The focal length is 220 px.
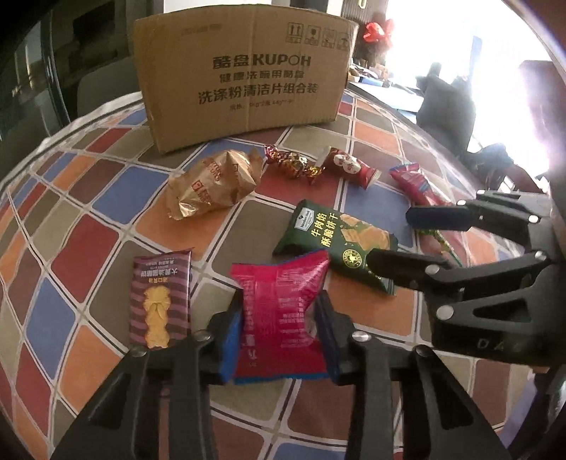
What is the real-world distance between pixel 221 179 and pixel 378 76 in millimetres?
2718

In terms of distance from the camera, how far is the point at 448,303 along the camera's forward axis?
0.213ft

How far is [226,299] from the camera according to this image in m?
0.126

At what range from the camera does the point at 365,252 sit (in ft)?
0.462

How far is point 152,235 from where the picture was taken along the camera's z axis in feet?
0.473

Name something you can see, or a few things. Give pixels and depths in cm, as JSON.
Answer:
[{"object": "pink snack packet", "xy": [283, 283], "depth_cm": 10.8}, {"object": "purple striped biscuit packet", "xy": [159, 301], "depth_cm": 11.1}]

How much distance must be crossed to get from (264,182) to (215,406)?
0.171m

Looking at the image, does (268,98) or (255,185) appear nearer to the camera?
(255,185)

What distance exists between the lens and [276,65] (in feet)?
0.534

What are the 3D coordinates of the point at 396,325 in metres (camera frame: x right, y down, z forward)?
(0.078, 0.057, 0.124)

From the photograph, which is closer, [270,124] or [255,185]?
[255,185]

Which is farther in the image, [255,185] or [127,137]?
[127,137]

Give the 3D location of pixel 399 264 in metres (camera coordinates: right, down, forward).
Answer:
(0.065, 0.013, 0.106)

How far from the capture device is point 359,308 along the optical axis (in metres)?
0.130

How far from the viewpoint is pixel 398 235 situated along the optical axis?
0.166 metres

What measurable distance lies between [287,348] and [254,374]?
0.079ft

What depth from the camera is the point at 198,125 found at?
7.30 inches

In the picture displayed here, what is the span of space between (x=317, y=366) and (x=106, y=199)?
8.83 inches
